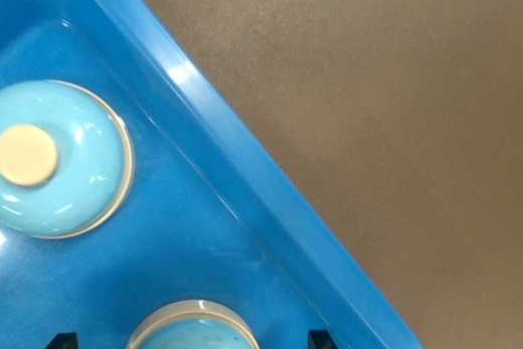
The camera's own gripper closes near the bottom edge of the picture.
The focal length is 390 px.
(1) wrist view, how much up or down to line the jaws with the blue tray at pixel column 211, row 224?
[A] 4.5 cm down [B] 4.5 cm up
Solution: B
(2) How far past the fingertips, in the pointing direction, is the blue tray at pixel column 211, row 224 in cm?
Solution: 1.8 cm
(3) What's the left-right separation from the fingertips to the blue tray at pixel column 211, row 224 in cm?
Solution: 0.7 cm right
